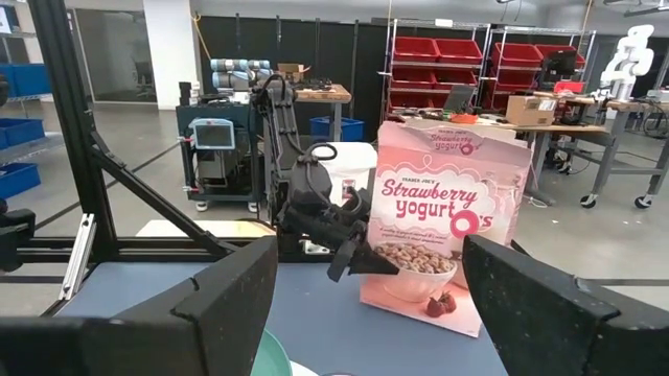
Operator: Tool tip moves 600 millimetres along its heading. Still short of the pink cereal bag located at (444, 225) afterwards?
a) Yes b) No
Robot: b
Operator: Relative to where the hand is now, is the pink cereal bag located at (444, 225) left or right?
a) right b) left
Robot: a
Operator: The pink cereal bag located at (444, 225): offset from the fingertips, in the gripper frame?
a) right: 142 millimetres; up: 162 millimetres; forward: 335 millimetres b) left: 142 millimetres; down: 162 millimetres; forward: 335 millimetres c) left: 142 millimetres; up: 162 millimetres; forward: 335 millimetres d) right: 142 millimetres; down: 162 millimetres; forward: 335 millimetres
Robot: d
